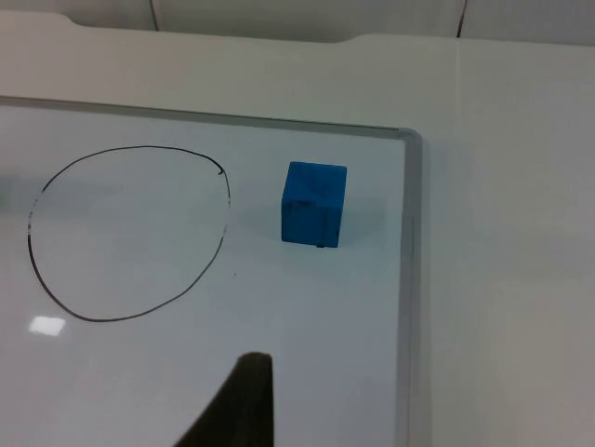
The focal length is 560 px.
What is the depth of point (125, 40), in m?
0.72
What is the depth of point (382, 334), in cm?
43.2
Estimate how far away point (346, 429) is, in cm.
38.3
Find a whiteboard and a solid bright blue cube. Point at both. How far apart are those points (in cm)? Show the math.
Whiteboard: at (131, 382), depth ≈ 40.9 cm
Solid bright blue cube: at (314, 186), depth ≈ 46.5 cm
Difference across the image ≈ 19.7 cm
Depth difference = 46.5 - 40.9 = 5.6 cm
Straight-line distance = √(difference across the image² + depth difference²) = √(19.7² + 5.6²) = 20.5 cm
